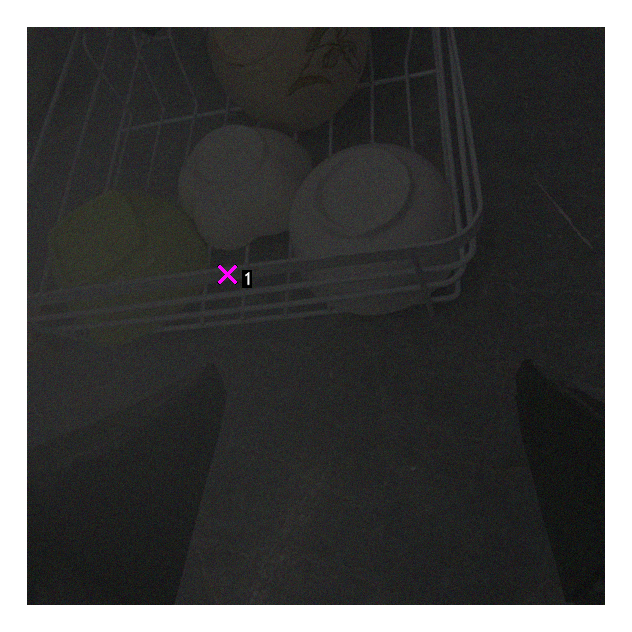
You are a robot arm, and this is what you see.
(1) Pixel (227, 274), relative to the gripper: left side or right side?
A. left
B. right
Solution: A
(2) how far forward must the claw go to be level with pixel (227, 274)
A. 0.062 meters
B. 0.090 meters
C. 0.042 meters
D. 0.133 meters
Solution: B
